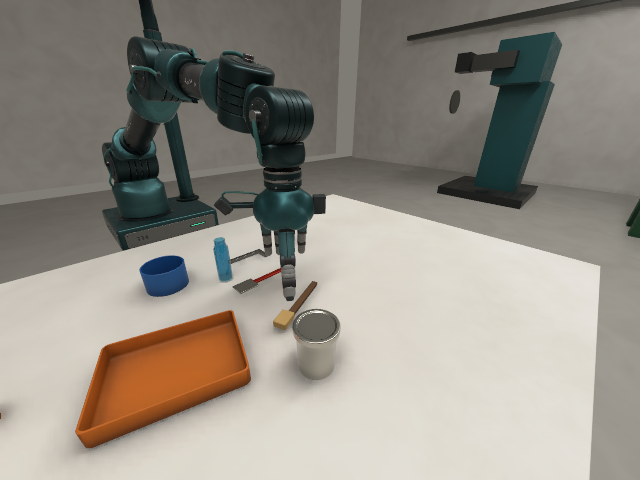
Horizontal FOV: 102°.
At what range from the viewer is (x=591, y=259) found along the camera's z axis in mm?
2316

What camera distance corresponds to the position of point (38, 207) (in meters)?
3.45

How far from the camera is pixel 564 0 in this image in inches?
165.20

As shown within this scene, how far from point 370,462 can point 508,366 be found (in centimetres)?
25.2

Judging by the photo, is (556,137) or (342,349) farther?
(556,137)

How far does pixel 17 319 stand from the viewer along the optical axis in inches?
17.94

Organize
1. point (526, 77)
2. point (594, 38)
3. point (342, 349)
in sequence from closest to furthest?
point (342, 349)
point (526, 77)
point (594, 38)

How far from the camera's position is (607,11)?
12.909 ft

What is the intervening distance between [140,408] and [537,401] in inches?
19.59

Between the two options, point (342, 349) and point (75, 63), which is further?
point (75, 63)

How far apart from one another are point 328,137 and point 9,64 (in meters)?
6.70

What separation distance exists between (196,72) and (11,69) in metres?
5.72

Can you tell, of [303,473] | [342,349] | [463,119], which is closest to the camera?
[303,473]

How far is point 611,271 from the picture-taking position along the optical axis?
84.11 inches

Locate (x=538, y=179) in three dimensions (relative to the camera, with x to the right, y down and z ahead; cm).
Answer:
(427.9, -118.5, 508.1)

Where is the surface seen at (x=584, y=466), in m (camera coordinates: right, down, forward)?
(0.276, 0.236, 0.271)

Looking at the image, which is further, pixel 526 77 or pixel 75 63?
pixel 75 63

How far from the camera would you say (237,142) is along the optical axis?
6334mm

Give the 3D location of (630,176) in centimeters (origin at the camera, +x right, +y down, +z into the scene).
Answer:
(508.7, -104.0, 425.0)

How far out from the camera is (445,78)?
5.69 m

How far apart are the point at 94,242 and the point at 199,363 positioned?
2953 millimetres

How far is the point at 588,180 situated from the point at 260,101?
6513 millimetres

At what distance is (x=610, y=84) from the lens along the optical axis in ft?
13.51
